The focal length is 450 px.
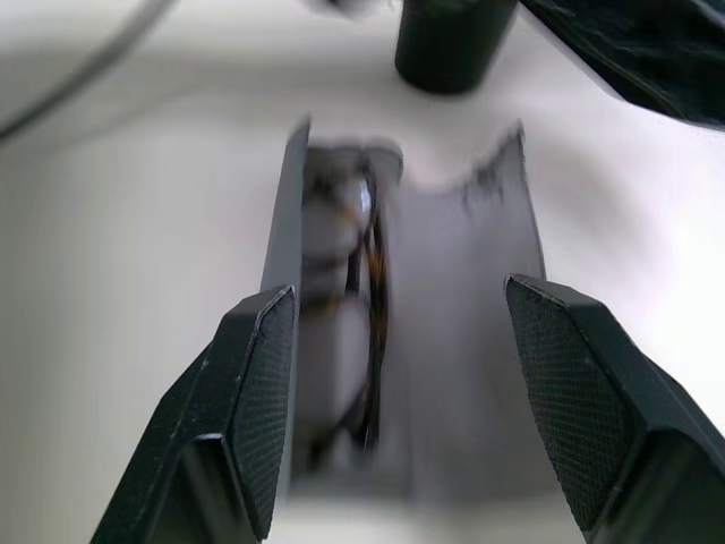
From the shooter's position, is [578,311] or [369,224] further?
[369,224]

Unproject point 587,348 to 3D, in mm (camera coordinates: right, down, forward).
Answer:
(35, 12, 68)

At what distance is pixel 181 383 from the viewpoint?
66 mm

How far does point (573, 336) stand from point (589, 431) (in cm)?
1.5

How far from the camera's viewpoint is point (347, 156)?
23.8 centimetres

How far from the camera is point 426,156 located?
247 mm

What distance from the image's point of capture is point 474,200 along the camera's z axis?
23.0cm

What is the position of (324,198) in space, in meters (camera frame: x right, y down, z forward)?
(-0.016, -0.036, 0.221)

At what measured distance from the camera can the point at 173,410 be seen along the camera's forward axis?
0.063 metres

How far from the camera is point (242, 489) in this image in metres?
0.063

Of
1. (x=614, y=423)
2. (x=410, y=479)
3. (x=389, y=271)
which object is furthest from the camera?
(x=389, y=271)

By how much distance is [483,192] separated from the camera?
0.233m

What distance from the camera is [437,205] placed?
0.227 meters

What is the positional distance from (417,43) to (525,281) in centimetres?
20.6

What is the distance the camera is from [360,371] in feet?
0.584

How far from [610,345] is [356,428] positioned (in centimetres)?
11.5

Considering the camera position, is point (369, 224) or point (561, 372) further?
point (369, 224)

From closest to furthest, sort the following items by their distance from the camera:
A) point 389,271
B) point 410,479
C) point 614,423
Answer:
point 614,423, point 410,479, point 389,271

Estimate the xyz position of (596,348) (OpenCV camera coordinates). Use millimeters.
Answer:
(36, 12, 67)

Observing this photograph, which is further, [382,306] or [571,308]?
[382,306]

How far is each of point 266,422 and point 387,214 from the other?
0.527 ft

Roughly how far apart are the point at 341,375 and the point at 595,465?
4.68 inches
